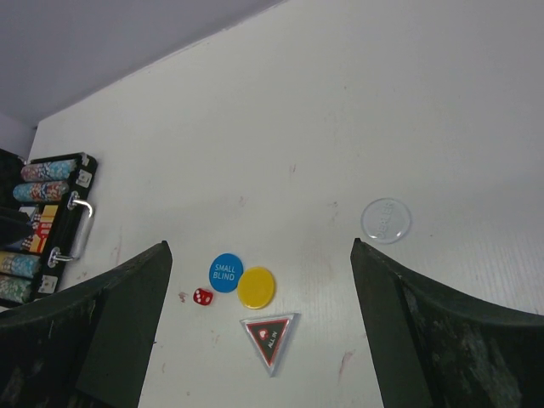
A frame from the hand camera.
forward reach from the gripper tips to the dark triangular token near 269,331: 5.0cm
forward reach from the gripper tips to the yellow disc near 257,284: 10.5cm
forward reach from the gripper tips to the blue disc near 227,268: 13.4cm
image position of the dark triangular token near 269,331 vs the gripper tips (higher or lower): lower
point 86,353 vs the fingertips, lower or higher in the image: lower
